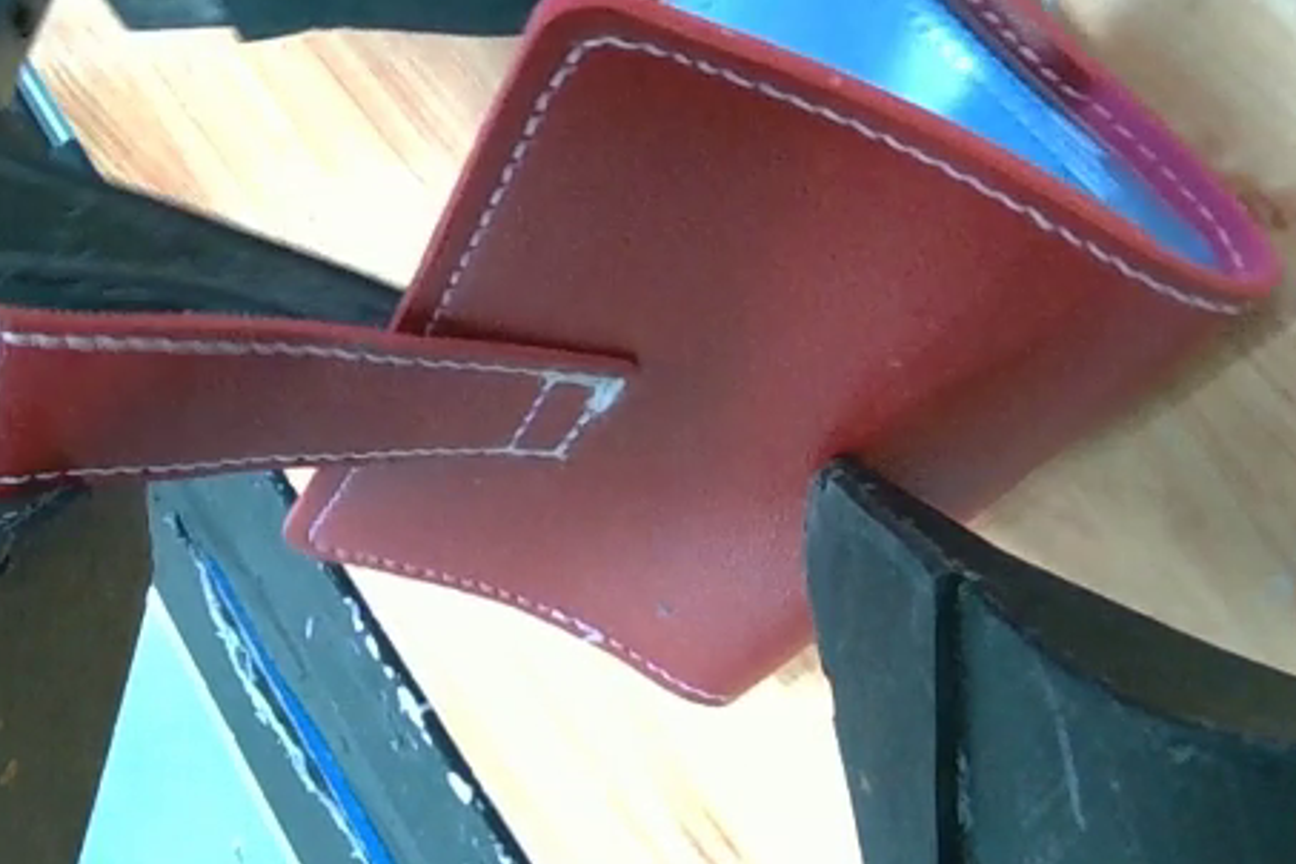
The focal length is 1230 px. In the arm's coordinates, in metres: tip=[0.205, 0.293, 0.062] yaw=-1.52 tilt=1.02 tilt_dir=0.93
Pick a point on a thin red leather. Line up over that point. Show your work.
Thin red leather: pixel (104, 396)
Spot straight below the gripper: (753, 382)
Gap right in the image ≈ 0.001 m
Gap up in the image ≈ 0.021 m
Image right, in the arm's axes = (cos(yaw), sin(yaw)) = (cos(-1.52), sin(-1.52)) = (0.051, -0.999)
Image up, in the arm's axes = (-sin(yaw), cos(yaw)) = (0.999, 0.051)
Move = gap right × image right + gap up × image up = 0.001 × (0.051, -0.999) + 0.021 × (0.999, 0.051) = (0.021, 0.000) m
New position = tip + move = (0.205, 0.293) + (0.021, 0.000) = (0.226, 0.293) m
Length of the move = √(0.021² + 0.000²) = 0.021 m
Lined up before the move (within 0.02 m)? 0.021 ≥ 0.02, so no
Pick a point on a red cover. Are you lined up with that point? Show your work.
Red cover: pixel (728, 224)
Spot straight below the gripper: (753, 382)
Gap right in the image ≈ 0.032 m (as if seen from straight overhead; perspective puts the point's pixel left of the landing spot)
Gap up in the image ≈ 0.035 m
Image right, in the arm's axes = (cos(yaw), sin(yaw)) = (cos(-1.52), sin(-1.52)) = (0.051, -0.999)
Image up, in the arm's axes = (-sin(yaw), cos(yaw)) = (0.999, 0.051)
Move = gap right × image right + gap up × image up = 0.032 × (0.051, -0.999) + 0.035 × (0.999, 0.051) = (0.037, -0.030) m
New position = tip + move = (0.205, 0.293) + (0.037, -0.030) = (0.242, 0.263) m
Length of the move = √(0.037² + (-0.030)²) = 0.048 m
Lined up (within 0.02 m)? 0.048 ≥ 0.02, so no
